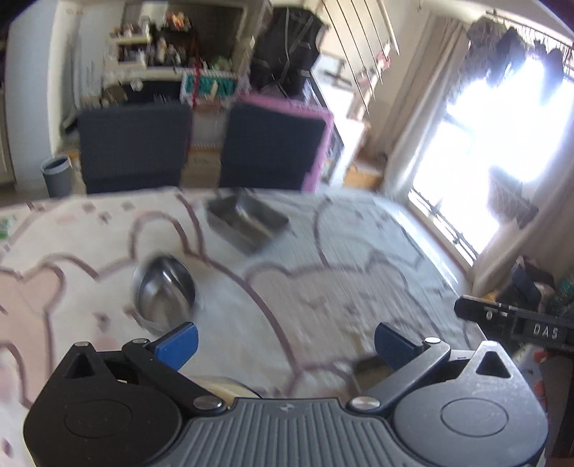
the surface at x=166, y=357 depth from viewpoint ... 10 cm
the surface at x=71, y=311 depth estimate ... 28 cm
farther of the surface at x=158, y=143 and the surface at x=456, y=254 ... the surface at x=456, y=254
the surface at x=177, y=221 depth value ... 46 cm
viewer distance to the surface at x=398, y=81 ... 226 cm
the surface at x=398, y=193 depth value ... 269 cm
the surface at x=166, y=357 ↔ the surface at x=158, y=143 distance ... 86 cm
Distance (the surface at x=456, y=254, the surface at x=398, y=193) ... 92 cm
